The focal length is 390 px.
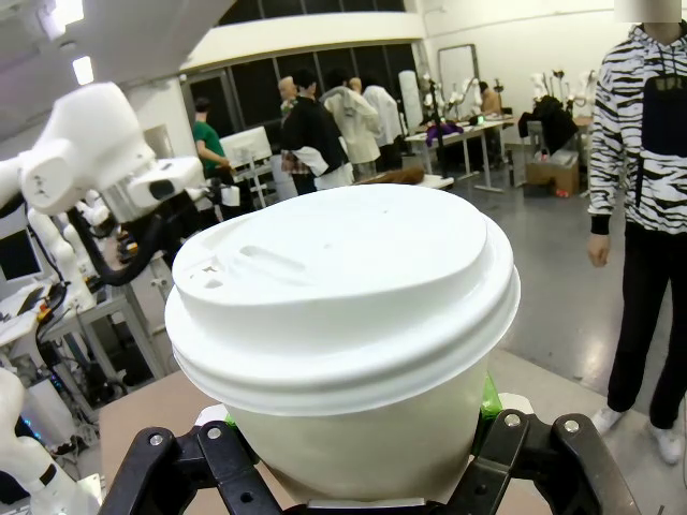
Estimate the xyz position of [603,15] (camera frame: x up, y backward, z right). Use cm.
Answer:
(323.8, -346.9, 335.6)

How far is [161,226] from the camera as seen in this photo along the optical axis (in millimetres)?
420

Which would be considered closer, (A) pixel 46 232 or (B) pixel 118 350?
(A) pixel 46 232

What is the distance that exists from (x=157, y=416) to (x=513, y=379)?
1.62m

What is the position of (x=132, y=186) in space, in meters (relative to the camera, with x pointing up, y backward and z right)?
(0.090, -0.392, -0.238)

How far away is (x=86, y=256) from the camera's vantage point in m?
2.53

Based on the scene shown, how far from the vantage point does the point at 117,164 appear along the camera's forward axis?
15.06 inches

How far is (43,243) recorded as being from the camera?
162.8 centimetres

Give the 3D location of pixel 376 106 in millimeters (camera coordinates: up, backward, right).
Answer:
(1854, -4294, 377)

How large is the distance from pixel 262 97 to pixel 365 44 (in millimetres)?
2216

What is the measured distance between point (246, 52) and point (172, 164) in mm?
6476

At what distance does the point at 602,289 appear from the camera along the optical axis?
2.26m

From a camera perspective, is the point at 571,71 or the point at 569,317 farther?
the point at 571,71

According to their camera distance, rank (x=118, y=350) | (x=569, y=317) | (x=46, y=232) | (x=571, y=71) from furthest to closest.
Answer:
1. (x=571, y=71)
2. (x=118, y=350)
3. (x=569, y=317)
4. (x=46, y=232)

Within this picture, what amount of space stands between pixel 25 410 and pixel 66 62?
3226mm

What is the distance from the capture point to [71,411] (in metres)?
1.92

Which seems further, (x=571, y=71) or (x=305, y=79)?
(x=571, y=71)

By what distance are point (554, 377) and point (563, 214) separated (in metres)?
2.50

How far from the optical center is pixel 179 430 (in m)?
0.72

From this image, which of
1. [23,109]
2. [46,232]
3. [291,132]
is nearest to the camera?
[46,232]

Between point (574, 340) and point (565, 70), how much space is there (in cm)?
437.0

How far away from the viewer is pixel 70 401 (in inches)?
75.82

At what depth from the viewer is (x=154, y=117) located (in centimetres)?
550.4
